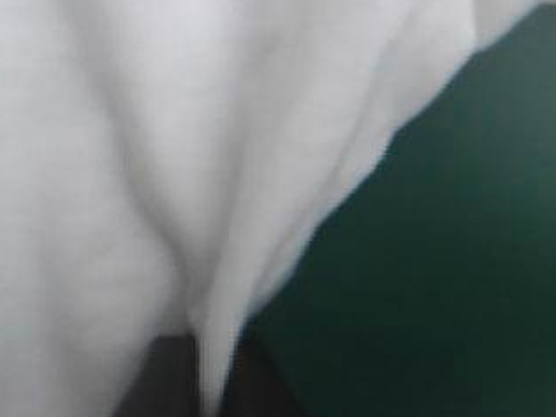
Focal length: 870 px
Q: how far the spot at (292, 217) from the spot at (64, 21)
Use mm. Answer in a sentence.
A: Going straight from the spot at (292, 217) to the spot at (64, 21) covers 39 millimetres.
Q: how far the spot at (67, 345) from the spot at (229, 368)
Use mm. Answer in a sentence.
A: Going straight from the spot at (67, 345) to the spot at (229, 368) covers 28 millimetres.
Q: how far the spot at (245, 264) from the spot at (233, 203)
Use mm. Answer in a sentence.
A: Going straight from the spot at (245, 264) to the spot at (233, 203) covers 8 millimetres.
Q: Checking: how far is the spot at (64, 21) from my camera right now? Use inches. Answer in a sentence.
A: From where the picture was taken, the spot at (64, 21) is about 4.3 inches away.
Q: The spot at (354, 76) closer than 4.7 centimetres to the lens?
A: No.
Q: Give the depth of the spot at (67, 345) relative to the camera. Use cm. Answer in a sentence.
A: Seen from the camera, the spot at (67, 345) lies at a depth of 12.3 centimetres.
